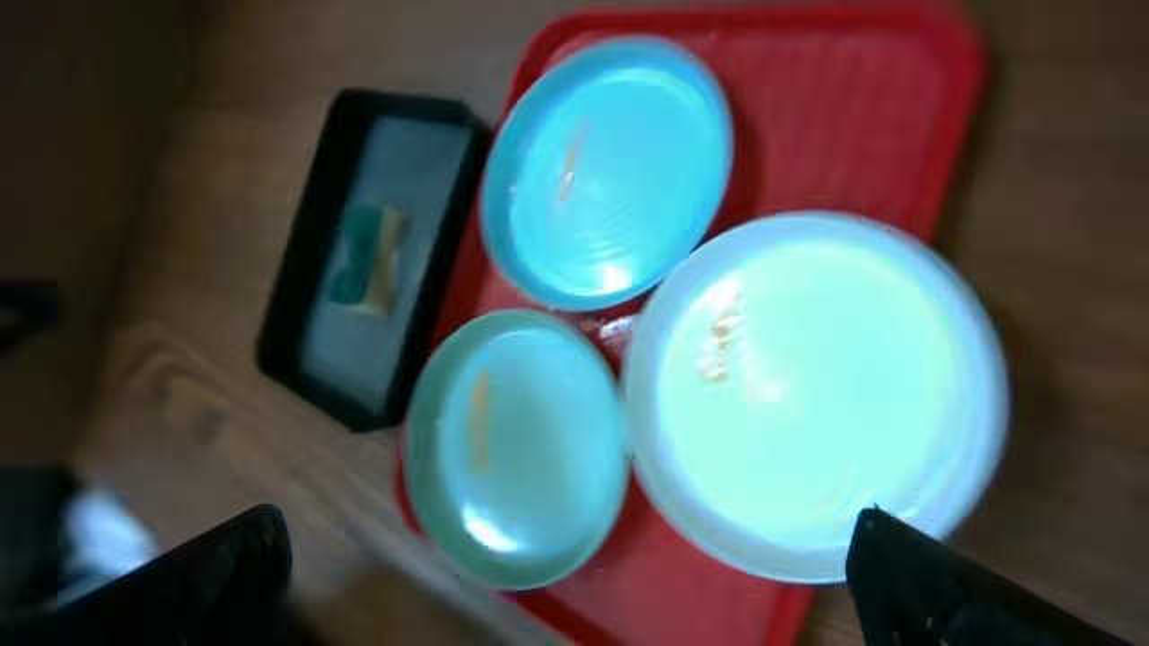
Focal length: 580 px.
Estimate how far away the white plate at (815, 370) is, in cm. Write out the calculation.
Physical size ≈ 19.3 cm
Edges: (637, 470), (986, 317)
Size in pixels = √((986 - 637)² + (470 - 317)²) = 381 px
Depth = focal length × physical size / size in pixels = 580 × 19.3 / 381 = 29.4 cm
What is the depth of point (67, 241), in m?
0.719
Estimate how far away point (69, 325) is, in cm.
73.9
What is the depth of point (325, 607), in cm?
48.7
